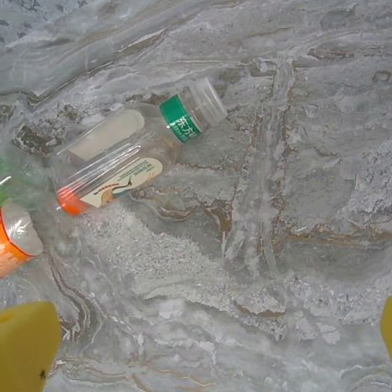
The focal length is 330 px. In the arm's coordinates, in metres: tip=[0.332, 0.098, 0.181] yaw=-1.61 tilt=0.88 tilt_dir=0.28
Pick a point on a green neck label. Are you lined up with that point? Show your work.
Green neck label: at (179, 119)
Going straight down, the gripper lands at: (303, 317)
Error right in the image ≈ -0.076 m
Error up in the image ≈ 0.155 m
Image right, in the arm's axes = (cos(yaw), sin(yaw)) = (cos(-1.61), sin(-1.61)) = (-0.039, -0.999)
Image up, in the arm's axes = (-sin(yaw), cos(yaw)) = (0.999, -0.039)
Move = error right × image right + error up × image up = -0.076 × (-0.039, -0.999) + 0.155 × (0.999, -0.039) = (0.158, 0.070) m
Target = tip + move = (0.332, 0.098) + (0.158, 0.070) = (0.490, 0.168) m
Length of the move = √(0.158² + 0.070²) = 0.173 m
Lined up (within 0.02 m)? 0.173 ≥ 0.02, so no
